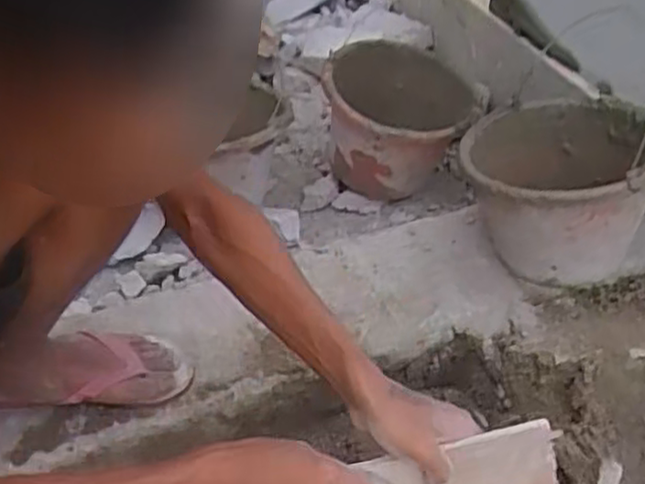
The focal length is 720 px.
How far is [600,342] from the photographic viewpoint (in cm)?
82.2

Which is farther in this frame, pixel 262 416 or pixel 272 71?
pixel 272 71

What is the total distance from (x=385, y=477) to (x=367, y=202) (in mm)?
628

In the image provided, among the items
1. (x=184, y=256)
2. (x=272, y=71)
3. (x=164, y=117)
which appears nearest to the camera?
(x=164, y=117)

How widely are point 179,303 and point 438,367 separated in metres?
0.354

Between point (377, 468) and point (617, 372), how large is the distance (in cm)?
35.0

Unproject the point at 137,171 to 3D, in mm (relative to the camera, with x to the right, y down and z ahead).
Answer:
(-124, -47, 479)

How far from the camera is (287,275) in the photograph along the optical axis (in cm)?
66.7

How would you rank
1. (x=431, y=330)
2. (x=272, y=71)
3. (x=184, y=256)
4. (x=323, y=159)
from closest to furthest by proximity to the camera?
(x=431, y=330), (x=184, y=256), (x=323, y=159), (x=272, y=71)

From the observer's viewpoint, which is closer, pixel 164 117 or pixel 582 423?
pixel 164 117

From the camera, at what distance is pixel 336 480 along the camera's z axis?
22.99 inches

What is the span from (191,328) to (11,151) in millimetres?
499

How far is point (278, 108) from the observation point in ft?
3.612

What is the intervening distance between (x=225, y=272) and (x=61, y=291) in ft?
0.497

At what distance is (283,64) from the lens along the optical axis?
1.620 meters

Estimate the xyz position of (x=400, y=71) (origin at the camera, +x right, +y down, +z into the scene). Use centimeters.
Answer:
(13.9, -30.3, 128.5)

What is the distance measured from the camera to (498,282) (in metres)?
0.940

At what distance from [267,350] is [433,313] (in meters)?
0.211

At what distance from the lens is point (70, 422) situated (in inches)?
32.00

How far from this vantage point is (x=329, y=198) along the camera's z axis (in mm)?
1192

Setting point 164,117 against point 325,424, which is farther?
point 325,424

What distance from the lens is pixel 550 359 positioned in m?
0.806

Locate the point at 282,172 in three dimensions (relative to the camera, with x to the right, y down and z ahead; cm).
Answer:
(-7.5, -13.1, 135.7)
